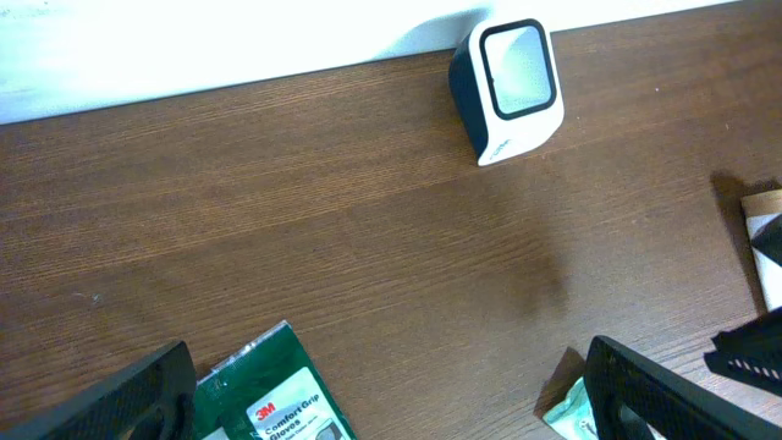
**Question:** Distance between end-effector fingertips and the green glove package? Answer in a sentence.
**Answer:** The green glove package is located 28.8 cm from the end effector's fingertips.

